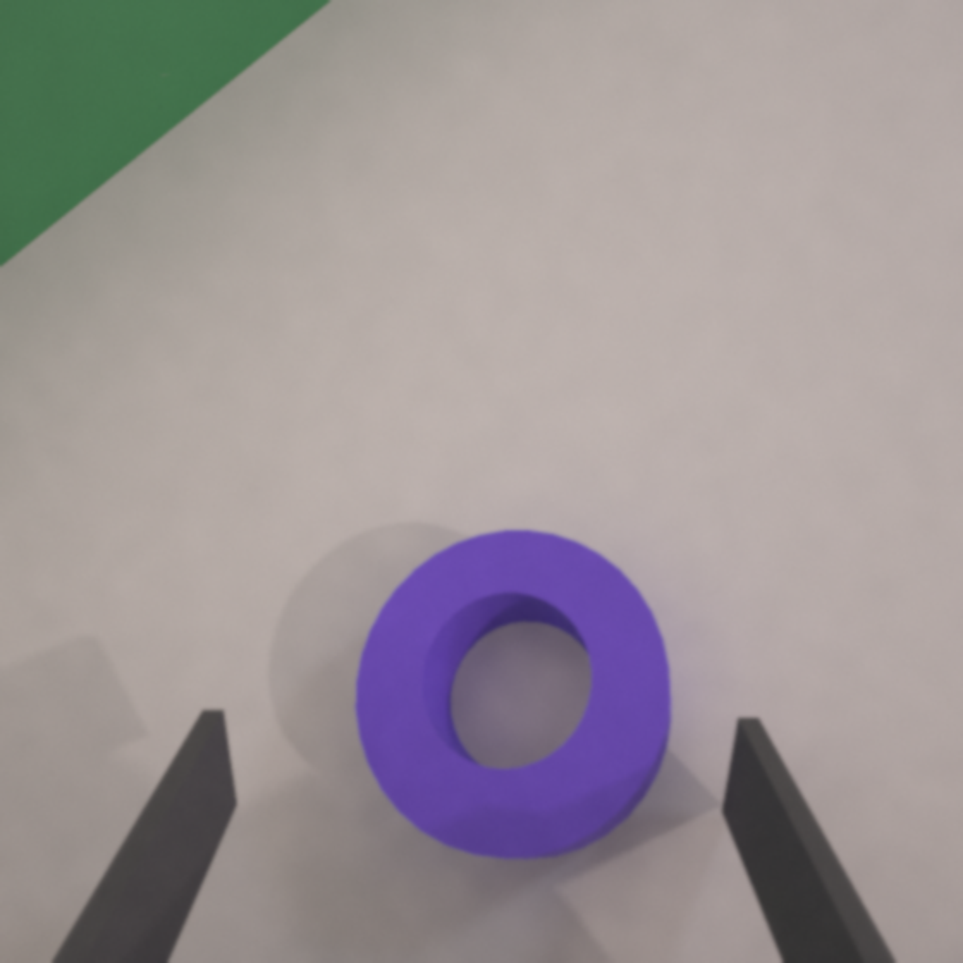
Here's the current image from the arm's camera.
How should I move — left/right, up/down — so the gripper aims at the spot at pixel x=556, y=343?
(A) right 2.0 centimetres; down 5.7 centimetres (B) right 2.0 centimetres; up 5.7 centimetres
B
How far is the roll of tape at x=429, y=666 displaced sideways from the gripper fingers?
left 1.0 centimetres
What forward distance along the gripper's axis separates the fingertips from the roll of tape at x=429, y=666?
1.8 centimetres
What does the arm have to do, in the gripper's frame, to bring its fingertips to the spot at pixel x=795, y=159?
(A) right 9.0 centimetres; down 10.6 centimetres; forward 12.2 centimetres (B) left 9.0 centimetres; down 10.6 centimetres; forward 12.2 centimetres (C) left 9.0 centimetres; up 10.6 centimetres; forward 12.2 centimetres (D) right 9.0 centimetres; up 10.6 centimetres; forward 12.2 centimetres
D
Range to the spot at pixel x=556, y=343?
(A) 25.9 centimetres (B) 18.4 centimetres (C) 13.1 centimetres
B
